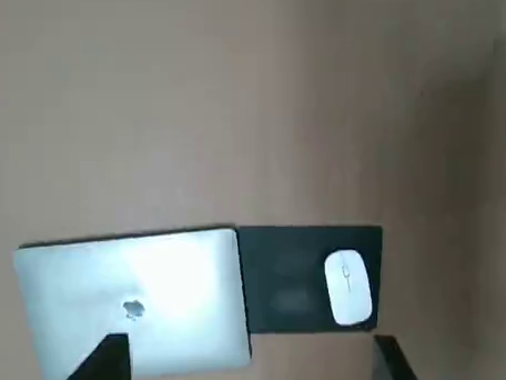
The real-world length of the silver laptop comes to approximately 30 centimetres.
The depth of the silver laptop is 60 centimetres.
